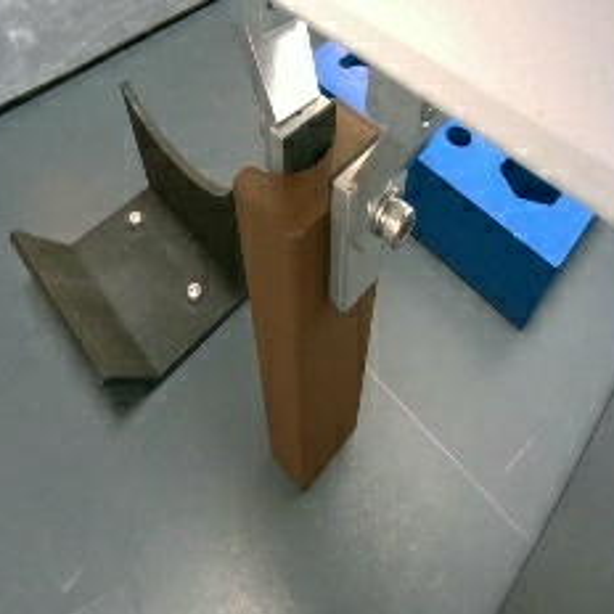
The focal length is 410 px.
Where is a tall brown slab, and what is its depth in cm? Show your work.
Position in the image: (310, 353)
Edges: (301, 488), (306, 173)
Span in the image = √((306 − 301)² + (488 − 173)²) = 315 px
Physical span ≈ 13.9 cm
Distance from the camera = focal length × physical span ÷ span in the image = 410 × 13.9 ÷ 315 = 18.1 cm
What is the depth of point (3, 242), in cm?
31.7
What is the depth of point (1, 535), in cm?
22.5
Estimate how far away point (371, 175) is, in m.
0.118
